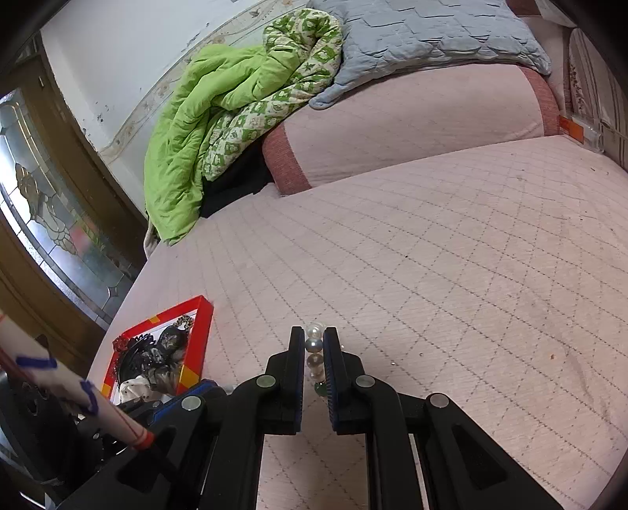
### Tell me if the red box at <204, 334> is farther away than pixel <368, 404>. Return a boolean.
True

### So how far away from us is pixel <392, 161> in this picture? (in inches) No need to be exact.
The depth is 19 inches.

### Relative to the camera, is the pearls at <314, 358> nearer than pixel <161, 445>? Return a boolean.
False

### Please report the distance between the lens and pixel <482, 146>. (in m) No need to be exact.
I'd say 0.39 metres.

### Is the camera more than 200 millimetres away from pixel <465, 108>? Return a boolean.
True

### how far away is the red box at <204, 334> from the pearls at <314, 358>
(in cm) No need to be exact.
24 centimetres or so.

